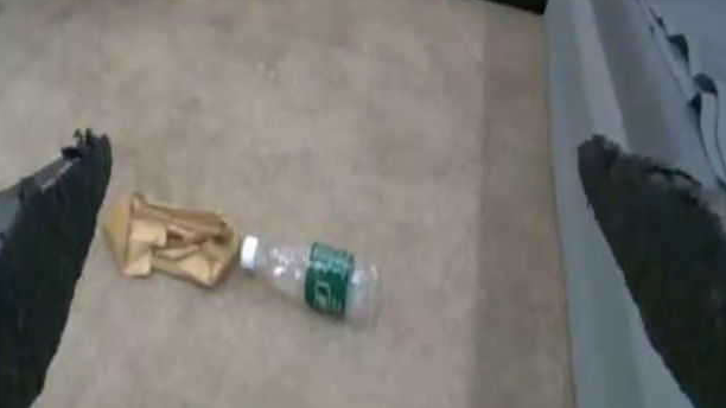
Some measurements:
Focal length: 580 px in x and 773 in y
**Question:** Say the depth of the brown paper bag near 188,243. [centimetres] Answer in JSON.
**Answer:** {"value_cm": 75.6}

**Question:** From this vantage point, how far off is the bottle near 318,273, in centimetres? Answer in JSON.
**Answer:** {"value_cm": 71.8}

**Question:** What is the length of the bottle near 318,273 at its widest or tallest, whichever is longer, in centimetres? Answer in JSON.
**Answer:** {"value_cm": 18.3}

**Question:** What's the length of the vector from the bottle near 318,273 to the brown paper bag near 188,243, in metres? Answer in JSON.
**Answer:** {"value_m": 0.176}

